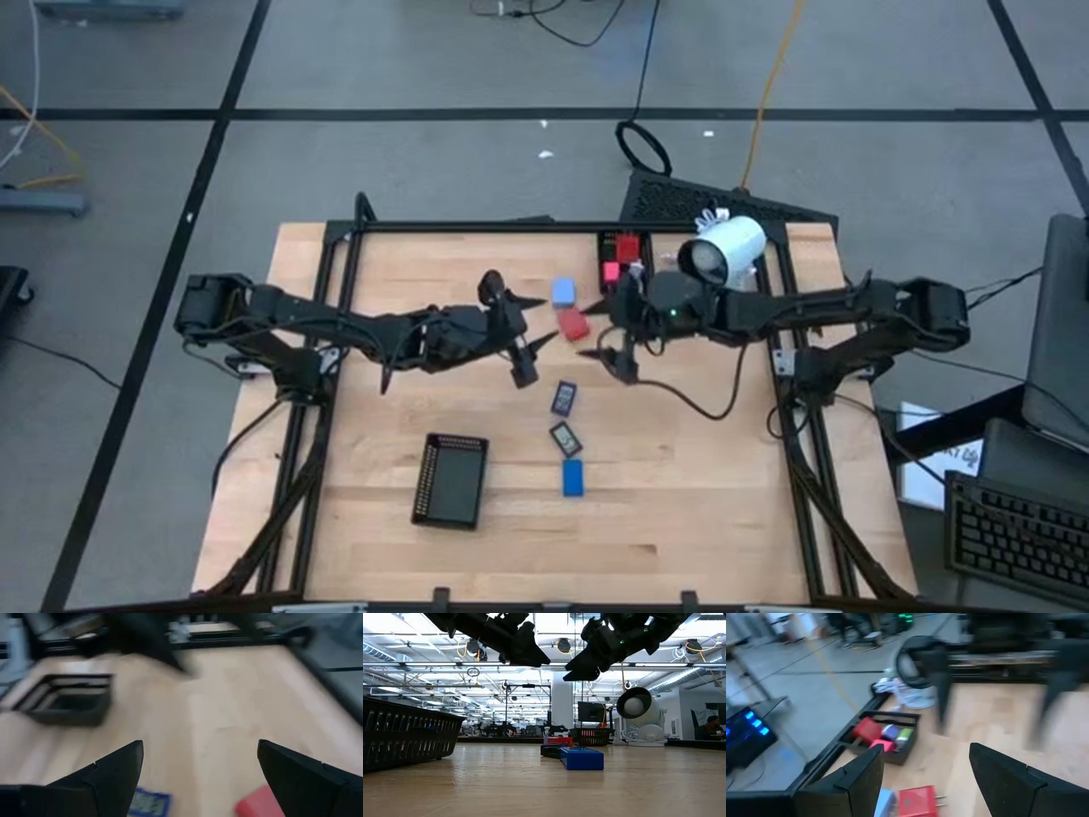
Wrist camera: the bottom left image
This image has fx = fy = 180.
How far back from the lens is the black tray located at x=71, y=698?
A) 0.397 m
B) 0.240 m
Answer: A) 0.397 m
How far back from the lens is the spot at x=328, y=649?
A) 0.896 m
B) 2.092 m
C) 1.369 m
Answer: B) 2.092 m
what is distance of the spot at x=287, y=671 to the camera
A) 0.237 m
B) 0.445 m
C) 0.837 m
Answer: B) 0.445 m
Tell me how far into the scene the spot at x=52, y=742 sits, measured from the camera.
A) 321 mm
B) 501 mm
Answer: A) 321 mm
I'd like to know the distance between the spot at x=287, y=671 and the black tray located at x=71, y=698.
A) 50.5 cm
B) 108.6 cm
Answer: A) 50.5 cm
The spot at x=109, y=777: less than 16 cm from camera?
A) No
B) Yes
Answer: B) Yes
